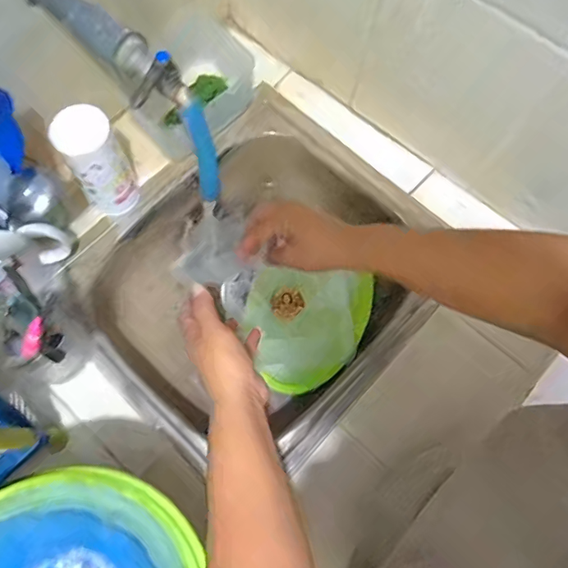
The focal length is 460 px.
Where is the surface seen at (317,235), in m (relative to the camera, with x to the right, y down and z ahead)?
(0.032, -0.048, 0.465)

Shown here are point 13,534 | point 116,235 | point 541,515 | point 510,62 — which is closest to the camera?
point 541,515

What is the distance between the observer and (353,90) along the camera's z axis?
0.645 m

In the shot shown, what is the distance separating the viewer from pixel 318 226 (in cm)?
47.2

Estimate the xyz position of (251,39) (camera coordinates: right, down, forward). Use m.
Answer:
(-0.050, -0.364, 0.701)

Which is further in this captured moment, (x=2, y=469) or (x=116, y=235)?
(x=116, y=235)

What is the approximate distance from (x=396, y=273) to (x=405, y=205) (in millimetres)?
214

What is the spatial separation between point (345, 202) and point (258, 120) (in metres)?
0.175

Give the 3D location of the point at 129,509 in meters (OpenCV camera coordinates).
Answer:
(-0.120, 0.174, 0.343)

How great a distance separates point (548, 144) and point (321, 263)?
279 mm

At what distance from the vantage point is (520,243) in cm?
38.6

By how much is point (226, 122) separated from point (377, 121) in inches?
8.40

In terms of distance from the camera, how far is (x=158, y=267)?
0.697m

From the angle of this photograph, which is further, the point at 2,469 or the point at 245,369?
the point at 2,469

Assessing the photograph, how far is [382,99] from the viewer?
0.624m

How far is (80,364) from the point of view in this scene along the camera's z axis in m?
0.528

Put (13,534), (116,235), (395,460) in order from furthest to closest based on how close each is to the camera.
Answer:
(116,235), (395,460), (13,534)

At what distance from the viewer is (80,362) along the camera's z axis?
52.9 centimetres

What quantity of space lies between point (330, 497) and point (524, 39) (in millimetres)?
493

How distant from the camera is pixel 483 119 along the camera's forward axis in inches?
21.41

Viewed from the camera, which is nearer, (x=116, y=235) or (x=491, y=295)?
(x=491, y=295)

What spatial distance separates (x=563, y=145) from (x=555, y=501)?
1.271 ft

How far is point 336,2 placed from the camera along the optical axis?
0.558 metres
